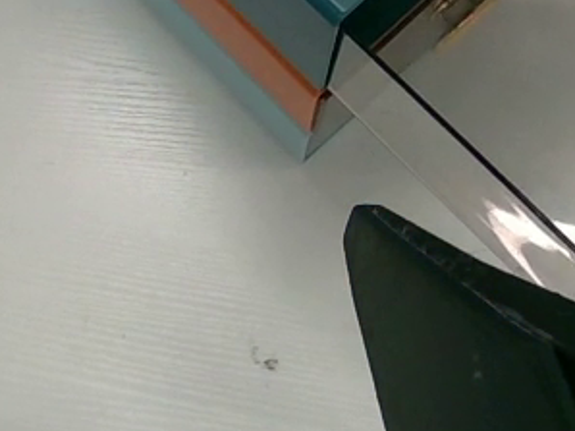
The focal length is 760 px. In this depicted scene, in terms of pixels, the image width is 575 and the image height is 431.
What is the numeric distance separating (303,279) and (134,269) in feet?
0.322

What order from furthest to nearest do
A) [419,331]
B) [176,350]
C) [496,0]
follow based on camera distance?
[496,0] > [176,350] > [419,331]

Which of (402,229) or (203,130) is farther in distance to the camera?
(203,130)

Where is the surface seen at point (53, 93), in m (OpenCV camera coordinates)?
(-0.147, -0.076, 0.456)

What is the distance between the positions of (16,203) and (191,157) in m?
0.112

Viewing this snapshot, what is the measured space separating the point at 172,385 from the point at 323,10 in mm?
273

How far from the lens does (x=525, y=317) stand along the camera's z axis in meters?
0.096

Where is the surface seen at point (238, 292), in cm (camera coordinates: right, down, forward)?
(-2.9, 4.3, 44.1)

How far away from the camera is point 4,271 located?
1.442ft

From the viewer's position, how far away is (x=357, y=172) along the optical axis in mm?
452

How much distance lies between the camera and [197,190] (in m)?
0.449

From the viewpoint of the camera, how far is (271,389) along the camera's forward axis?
1.425 ft

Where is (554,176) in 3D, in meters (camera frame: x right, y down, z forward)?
(0.147, -0.023, 0.454)

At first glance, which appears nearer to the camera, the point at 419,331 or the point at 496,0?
the point at 419,331

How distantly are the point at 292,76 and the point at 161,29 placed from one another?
0.616 feet

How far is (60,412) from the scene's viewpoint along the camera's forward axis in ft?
1.409

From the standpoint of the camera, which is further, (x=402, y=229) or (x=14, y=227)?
(x=14, y=227)

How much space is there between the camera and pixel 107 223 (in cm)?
44.5

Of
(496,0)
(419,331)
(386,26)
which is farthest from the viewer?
(496,0)

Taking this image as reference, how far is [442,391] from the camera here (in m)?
0.111

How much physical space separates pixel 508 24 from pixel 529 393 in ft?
1.356

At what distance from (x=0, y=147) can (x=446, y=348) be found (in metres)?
0.399

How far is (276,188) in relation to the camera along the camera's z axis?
1.477ft
